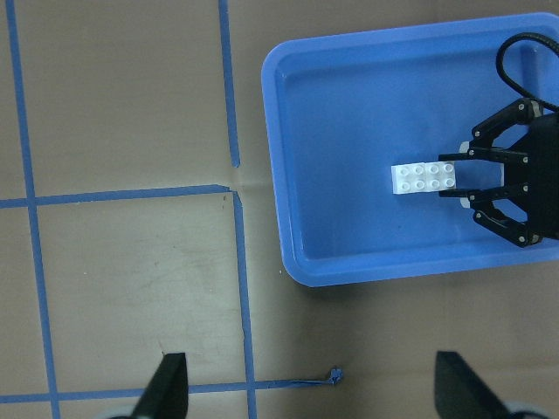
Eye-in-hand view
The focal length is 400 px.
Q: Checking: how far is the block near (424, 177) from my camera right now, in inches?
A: 17.6 inches
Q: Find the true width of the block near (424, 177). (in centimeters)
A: 3.3 centimeters
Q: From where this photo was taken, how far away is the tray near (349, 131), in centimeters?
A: 46.3 centimeters
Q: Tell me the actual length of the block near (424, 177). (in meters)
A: 0.068 meters
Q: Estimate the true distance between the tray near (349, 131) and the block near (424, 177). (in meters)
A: 0.097 meters
